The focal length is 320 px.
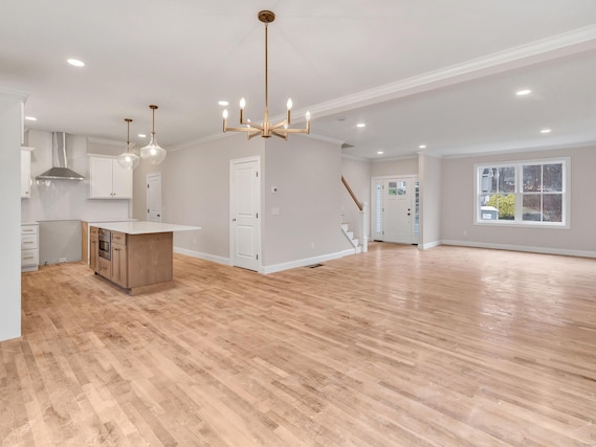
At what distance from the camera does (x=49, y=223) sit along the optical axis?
634cm

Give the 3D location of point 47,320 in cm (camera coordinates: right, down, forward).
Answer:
(-270, 105, 337)

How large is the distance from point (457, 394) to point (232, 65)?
3.53 metres

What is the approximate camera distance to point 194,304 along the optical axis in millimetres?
4023

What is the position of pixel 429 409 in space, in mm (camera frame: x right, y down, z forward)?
(806, 1144, 2022)

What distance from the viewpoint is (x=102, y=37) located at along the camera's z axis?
2798mm

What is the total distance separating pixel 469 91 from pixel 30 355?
18.0 feet

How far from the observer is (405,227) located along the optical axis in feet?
32.8

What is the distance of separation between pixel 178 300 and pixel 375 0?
3803mm

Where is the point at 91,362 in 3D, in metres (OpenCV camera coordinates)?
(-1.64, 1.10, 2.50)

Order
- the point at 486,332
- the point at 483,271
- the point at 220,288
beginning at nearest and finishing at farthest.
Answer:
1. the point at 486,332
2. the point at 220,288
3. the point at 483,271

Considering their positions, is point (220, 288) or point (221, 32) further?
point (220, 288)

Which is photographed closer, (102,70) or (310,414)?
(310,414)

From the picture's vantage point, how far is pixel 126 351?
2.71 meters

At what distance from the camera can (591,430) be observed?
1.87 meters

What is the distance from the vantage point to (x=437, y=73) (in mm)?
3590

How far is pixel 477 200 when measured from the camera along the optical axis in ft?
30.5

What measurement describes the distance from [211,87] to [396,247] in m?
6.94

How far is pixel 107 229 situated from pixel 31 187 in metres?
2.89

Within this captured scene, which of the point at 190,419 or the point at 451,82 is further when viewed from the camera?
the point at 451,82

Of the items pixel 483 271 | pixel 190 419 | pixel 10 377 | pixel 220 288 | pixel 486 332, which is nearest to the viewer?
pixel 190 419

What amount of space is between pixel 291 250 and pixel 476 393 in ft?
13.9

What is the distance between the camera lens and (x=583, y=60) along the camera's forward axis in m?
3.33
